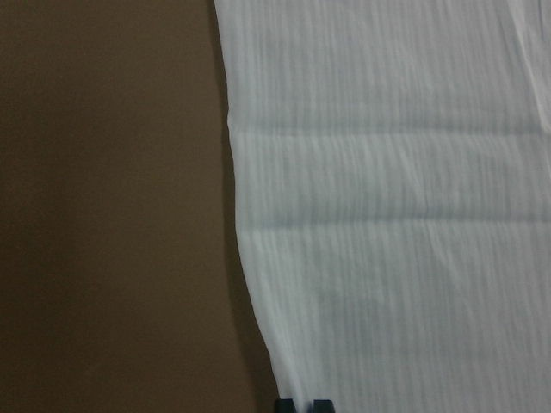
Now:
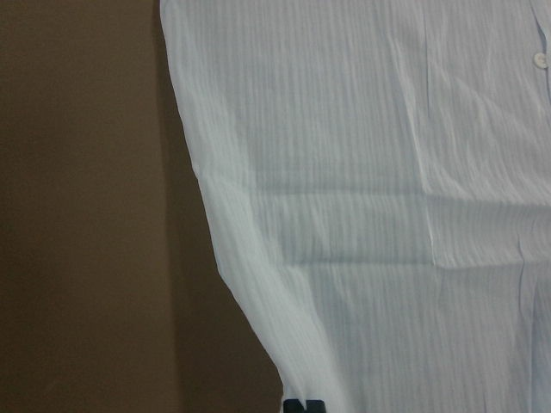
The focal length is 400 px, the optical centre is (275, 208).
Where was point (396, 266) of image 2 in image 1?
[509, 223]
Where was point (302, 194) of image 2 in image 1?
[387, 134]
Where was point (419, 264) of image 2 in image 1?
[538, 221]
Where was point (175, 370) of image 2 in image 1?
[236, 351]
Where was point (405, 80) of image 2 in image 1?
out of view
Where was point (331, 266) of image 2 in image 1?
[426, 223]
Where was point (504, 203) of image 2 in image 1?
out of view
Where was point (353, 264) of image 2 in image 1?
[454, 221]
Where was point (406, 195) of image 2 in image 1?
[518, 135]
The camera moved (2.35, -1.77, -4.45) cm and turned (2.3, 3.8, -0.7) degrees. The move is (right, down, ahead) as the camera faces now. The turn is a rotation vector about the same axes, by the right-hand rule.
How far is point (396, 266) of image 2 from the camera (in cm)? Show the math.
Same point in image 1: (509, 223)
Lens distortion: small
Corrected for the turn = (509, 223) rotated by (-2.3, -3.8, 0.7) degrees = (475, 241)
Disparity in x = 475 - 396 = 79 px
Pixels from centre = 475 - 275 = 200 px
Depth = (focal length * move right - pixels from centre * move ahead) / disparity = (400 * 2.35 - 200 * (-4.45)) / 79 = (940 - (-890)) / 79 = 1830 / 79 = 23.2 cm
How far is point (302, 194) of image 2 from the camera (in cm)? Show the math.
Same point in image 1: (387, 134)
Lens distortion: small
Corrected for the turn = (387, 134) rotated by (-2.3, -3.8, 0.7) degrees = (359, 153)
Disparity in x = 359 - 302 = 57 px
Pixels from centre = 359 - 275 = 84 px
Depth = (focal length * move right - pixels from centre * move ahead) / disparity = (400 * 2.35 - 84 * (-4.45)) / 57 = (940 - (-373.8)) / 57 = 1313.8 / 57 = 23.0 cm
